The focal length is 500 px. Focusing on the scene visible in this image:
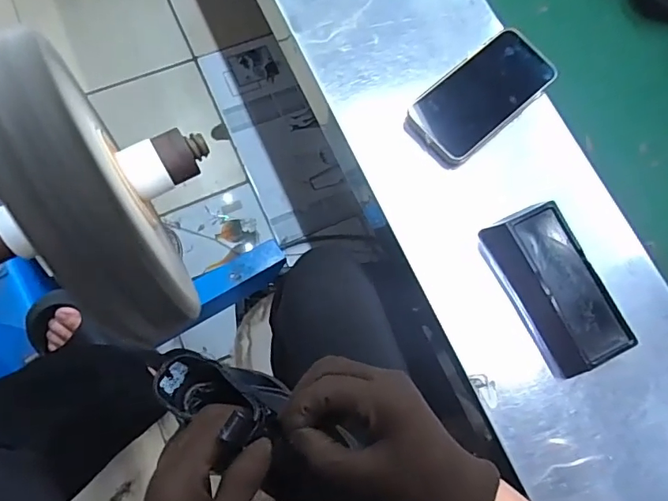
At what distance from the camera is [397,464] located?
0.960 feet

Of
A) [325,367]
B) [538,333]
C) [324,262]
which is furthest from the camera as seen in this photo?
[324,262]

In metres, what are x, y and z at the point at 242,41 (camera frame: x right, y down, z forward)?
(-0.257, -0.583, 1.385)

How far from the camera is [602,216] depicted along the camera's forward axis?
1.672ft

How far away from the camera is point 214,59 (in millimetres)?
1370

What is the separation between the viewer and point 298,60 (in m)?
0.555

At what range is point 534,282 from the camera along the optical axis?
45.4 centimetres

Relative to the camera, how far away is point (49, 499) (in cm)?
44.0

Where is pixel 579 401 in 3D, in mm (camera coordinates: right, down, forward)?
(224, 138, 454)

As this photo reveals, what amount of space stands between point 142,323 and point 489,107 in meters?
0.396

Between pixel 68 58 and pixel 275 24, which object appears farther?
pixel 68 58

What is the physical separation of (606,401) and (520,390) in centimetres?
8.0

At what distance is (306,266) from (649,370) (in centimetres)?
34.6

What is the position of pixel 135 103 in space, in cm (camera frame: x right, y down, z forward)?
(-53.6, -39.5, 133.9)

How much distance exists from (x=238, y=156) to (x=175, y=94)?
0.803 feet

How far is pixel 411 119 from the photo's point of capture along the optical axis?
0.518 metres

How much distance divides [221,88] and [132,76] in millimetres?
250

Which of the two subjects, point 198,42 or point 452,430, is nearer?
point 452,430

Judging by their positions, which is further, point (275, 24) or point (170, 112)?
point (170, 112)

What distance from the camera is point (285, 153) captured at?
131.7 centimetres

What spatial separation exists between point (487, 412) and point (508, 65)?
355 millimetres

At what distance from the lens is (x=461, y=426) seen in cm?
48.6

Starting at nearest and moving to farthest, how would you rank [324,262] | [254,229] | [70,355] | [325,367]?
[325,367], [324,262], [70,355], [254,229]
